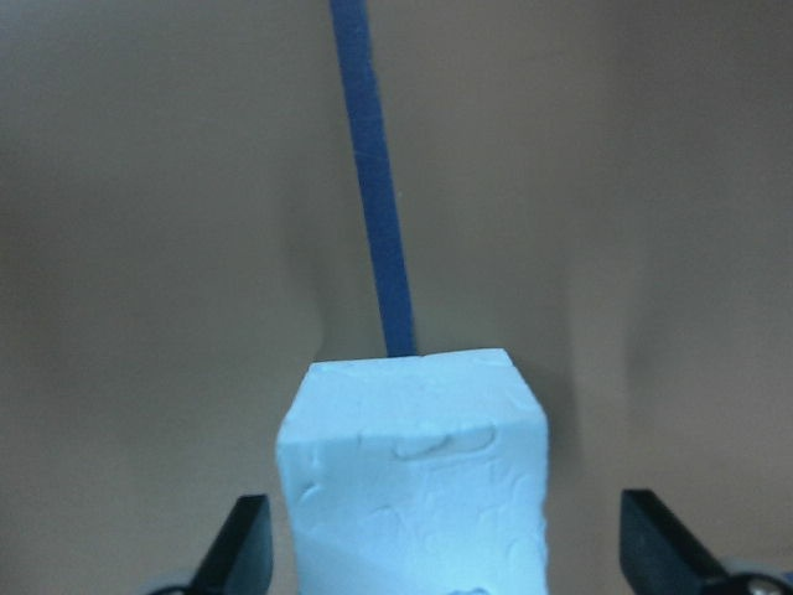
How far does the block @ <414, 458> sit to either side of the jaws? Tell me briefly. Around 8 mm left.
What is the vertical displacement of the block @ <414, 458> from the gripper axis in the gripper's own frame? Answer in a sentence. Jog 27 mm up.
